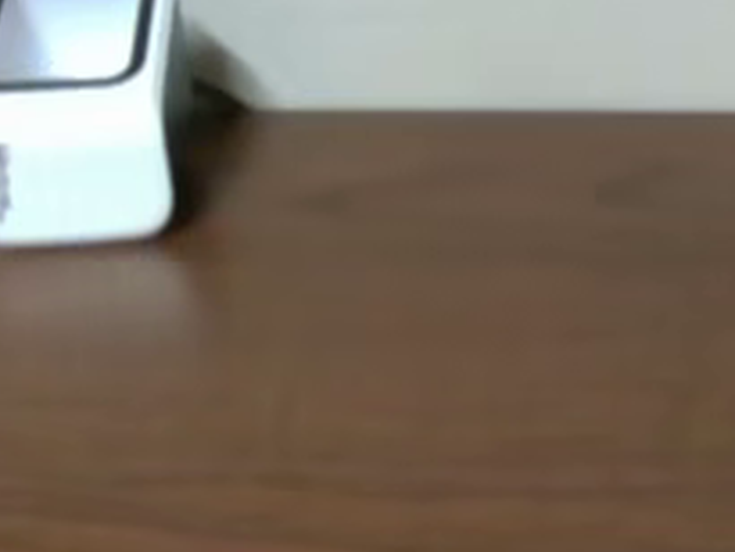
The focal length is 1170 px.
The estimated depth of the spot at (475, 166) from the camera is 21.6 in.
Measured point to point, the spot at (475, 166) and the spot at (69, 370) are 8.2 in apart.
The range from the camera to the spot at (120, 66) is 20.2 in.
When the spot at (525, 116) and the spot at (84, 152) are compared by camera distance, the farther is the spot at (525, 116).
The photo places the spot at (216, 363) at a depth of 17.1 in.
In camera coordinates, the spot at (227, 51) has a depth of 24.3 in.
